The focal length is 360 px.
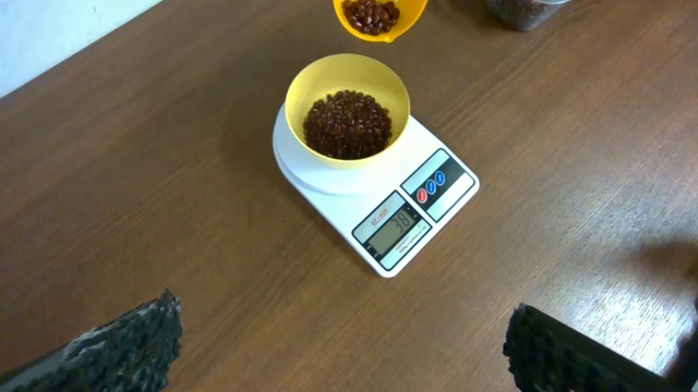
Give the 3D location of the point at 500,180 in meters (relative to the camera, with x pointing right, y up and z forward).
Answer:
(0.173, 0.019, 0.408)

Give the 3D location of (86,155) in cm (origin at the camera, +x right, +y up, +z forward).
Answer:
(-31.1, 4.9, 41.4)

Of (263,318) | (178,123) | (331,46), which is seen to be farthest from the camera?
(331,46)

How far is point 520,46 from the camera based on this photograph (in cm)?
47.5

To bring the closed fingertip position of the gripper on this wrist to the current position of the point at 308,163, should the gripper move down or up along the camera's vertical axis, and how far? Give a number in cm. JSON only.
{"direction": "up", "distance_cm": 6.8}

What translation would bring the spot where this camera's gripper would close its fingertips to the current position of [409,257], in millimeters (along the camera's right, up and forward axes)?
(62, -29, 267)

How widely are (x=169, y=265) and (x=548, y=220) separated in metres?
0.415

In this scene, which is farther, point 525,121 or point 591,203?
point 525,121

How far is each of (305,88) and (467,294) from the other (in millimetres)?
271

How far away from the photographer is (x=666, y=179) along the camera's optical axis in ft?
1.350

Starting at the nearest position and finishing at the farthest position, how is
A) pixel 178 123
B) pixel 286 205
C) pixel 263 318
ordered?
1. pixel 263 318
2. pixel 286 205
3. pixel 178 123

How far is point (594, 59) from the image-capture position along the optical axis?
0.469 m

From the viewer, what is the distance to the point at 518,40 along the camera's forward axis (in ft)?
1.566

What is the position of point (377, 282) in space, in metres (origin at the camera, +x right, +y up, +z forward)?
(0.029, -0.090, 0.368)

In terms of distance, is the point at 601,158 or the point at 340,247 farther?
the point at 601,158

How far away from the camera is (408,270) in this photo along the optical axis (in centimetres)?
37.3

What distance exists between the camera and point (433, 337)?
1.153ft

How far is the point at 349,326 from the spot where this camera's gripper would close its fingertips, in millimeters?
276

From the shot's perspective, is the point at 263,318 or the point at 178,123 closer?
the point at 263,318

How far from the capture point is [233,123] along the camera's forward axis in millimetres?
430

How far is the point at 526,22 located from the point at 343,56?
0.277 meters

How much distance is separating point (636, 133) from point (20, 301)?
0.718 m

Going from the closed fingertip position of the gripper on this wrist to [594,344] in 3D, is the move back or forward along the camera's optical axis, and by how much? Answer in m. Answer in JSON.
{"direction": "back", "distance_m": 0.024}

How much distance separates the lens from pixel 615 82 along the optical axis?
457 millimetres

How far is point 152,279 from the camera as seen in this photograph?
0.367 metres

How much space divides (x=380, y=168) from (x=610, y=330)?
286 mm

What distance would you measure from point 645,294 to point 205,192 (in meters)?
0.487
